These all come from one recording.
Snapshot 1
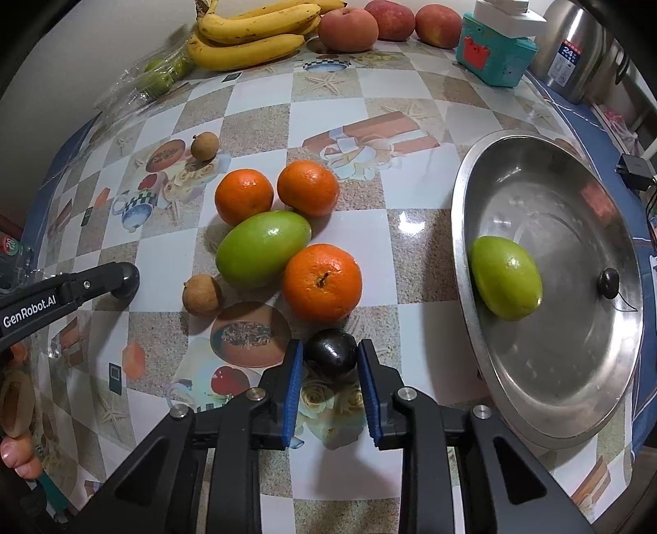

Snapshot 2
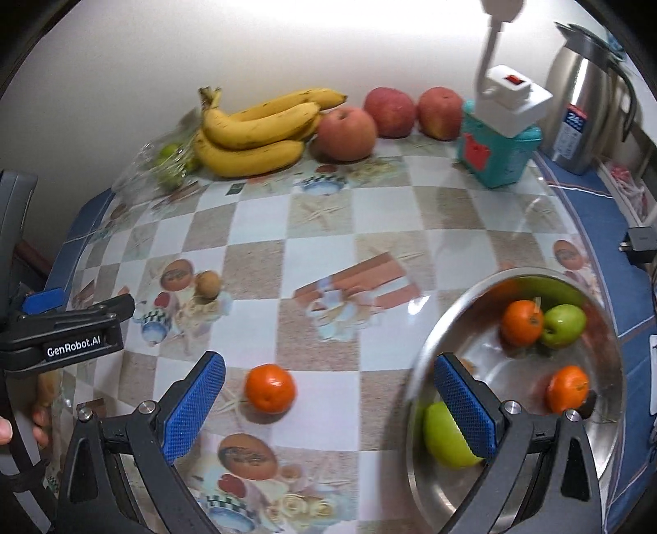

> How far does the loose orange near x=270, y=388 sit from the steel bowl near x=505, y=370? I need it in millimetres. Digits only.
180
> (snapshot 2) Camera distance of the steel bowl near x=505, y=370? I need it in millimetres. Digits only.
155
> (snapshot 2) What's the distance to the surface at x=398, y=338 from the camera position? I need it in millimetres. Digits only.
184
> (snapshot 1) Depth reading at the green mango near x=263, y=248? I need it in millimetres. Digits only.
122
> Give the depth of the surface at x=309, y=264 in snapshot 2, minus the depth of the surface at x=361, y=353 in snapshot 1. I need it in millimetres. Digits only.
115
